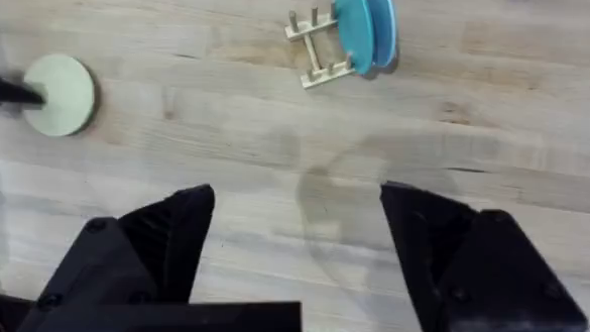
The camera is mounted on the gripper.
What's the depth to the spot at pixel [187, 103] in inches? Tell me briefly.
Depth: 20.1 inches.

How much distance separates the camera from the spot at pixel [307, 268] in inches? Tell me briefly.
Maybe 19.6 inches.

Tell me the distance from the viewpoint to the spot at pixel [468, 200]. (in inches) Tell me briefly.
I'd say 18.8 inches.

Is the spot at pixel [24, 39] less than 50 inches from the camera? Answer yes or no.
yes

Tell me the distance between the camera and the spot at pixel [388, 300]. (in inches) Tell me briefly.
Close to 19.2 inches.

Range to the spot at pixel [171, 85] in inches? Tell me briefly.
Estimated at 20.2 inches.

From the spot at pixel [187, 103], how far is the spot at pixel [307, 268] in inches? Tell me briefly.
My estimate is 11.0 inches.

